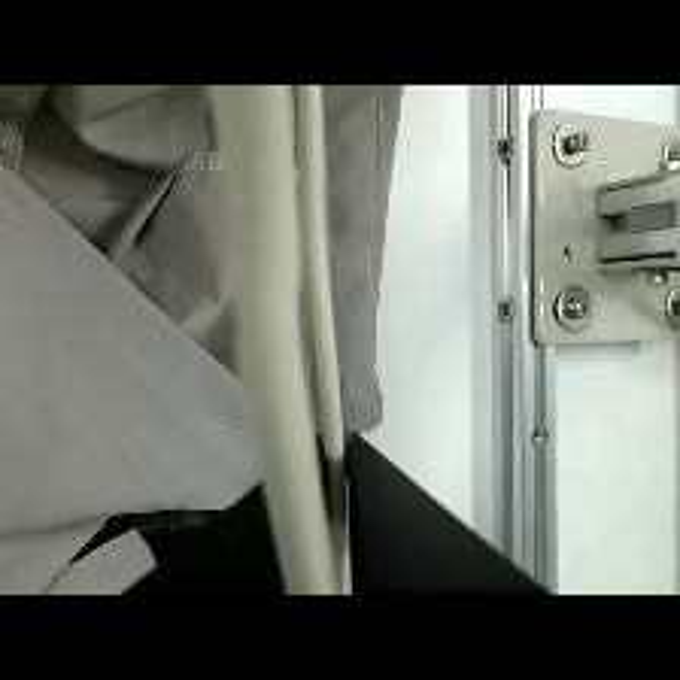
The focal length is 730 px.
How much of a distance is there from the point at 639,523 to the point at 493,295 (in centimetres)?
14.7

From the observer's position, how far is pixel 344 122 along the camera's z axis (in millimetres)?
281

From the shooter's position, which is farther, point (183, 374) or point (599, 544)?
point (599, 544)

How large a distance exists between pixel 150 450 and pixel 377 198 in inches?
5.15

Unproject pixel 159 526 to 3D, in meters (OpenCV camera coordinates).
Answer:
(-0.055, 0.061, 0.253)

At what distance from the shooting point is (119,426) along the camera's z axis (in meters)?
0.244

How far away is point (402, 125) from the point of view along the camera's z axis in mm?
297

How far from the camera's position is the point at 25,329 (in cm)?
22.9

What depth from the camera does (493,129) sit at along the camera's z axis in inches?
12.44

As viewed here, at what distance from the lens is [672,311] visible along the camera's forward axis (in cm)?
34.4

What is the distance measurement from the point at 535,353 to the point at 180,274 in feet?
0.535

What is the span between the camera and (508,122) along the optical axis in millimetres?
317

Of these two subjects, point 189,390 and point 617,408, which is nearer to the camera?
point 189,390

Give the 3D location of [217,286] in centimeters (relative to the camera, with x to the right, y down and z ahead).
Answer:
(-3.6, -2.3, 25.9)

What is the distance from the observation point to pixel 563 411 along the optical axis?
0.339 metres

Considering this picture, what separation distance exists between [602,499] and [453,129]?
19.0 centimetres

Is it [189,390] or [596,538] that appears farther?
[596,538]

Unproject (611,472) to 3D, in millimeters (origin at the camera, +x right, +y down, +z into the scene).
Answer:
(144, 59, 355)

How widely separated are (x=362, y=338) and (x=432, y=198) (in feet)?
0.224

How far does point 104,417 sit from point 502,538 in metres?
0.186

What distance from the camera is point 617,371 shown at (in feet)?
1.163
